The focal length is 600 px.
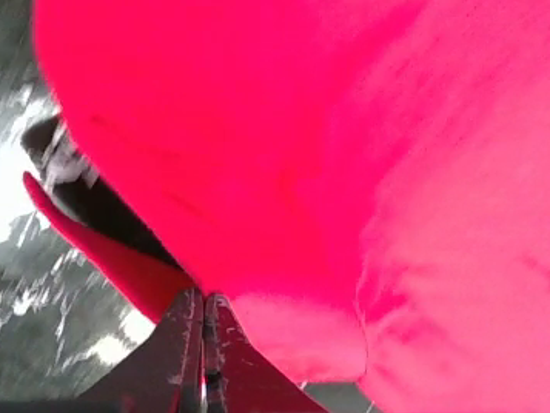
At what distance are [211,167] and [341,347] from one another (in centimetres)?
12.6

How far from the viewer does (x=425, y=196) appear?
0.947 feet

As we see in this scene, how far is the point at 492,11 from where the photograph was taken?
0.257 metres

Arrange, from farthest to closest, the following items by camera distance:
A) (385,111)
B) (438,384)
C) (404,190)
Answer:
(438,384)
(404,190)
(385,111)

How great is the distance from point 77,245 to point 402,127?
0.146 m

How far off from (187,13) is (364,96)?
0.083m

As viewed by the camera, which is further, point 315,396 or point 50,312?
point 50,312

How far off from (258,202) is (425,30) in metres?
0.097

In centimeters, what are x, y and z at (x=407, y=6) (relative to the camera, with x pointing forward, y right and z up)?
(24.4, 5.1, 7.8)

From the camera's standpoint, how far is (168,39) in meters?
0.212

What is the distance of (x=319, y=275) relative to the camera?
28.2cm

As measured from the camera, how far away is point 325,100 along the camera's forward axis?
0.814 feet

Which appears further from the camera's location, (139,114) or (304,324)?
(304,324)

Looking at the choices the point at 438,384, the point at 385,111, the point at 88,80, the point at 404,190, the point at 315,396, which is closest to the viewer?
the point at 315,396

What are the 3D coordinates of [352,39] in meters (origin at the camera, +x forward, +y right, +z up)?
(0.241, 0.029, 0.065)

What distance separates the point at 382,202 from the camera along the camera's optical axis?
0.923 feet

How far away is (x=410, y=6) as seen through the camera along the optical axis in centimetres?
24.4

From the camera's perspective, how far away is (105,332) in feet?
0.866

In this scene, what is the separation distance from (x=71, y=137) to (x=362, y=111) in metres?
0.119

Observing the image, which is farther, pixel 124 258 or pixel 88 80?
pixel 124 258

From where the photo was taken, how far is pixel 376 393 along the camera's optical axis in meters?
0.331

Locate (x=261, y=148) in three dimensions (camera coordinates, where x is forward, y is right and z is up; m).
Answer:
(0.243, -0.006, 0.023)

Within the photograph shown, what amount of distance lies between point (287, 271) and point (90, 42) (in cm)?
12.9
